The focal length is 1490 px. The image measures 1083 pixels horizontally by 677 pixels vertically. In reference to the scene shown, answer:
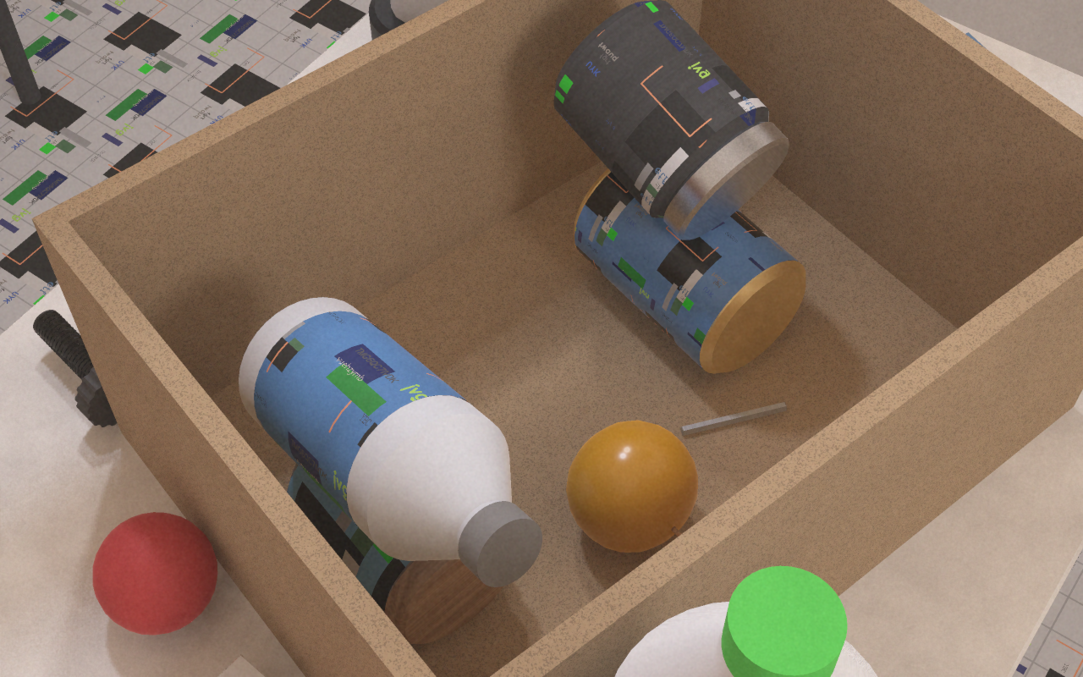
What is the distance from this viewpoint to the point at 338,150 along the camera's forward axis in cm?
72.2

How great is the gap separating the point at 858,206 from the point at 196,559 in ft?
1.325

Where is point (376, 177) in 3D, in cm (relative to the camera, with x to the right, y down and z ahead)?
(-8.4, -8.2, 75.5)

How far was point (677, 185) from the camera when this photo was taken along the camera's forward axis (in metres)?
0.704

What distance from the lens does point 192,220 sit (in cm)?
68.7

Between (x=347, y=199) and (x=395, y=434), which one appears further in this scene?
(x=347, y=199)

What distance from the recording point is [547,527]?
738mm

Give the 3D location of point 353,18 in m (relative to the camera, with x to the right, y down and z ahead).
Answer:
(-0.268, -0.455, 2.113)

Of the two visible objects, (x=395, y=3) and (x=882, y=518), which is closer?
(x=882, y=518)

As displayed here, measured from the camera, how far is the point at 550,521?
740mm

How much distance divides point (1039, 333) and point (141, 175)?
15.65 inches

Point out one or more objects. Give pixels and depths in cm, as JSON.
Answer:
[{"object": "can", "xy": [694, 280], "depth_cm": 74.8}, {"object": "ball", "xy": [155, 573], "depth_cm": 66.8}]

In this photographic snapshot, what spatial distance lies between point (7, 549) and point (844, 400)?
17.03 inches

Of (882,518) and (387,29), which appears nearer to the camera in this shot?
(882,518)

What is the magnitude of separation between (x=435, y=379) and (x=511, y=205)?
0.857ft

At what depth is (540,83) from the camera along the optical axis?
2.604 feet

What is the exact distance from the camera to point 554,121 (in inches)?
32.51

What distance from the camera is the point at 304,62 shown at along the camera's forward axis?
2060 millimetres
